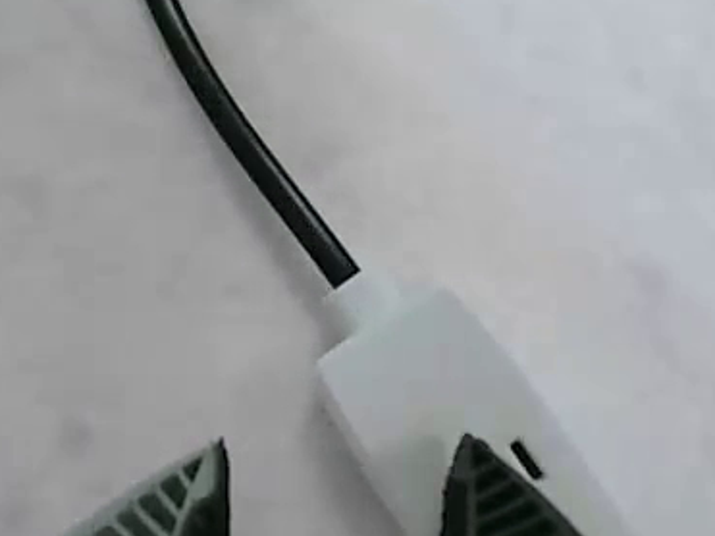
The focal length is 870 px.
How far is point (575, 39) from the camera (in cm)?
14.3
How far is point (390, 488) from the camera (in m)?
0.14
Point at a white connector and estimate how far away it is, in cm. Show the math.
Position in the image: (415, 378)
Opposite edges: (376, 491), (531, 386)
Size in pixels = √((531 - 376)² + (491 - 386)²) = 187 px
Real size ≈ 3.0 cm
Depth = focal length × real size / size in pixels = 870 × 3.0 / 187 = 14.0 cm
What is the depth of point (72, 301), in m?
0.15
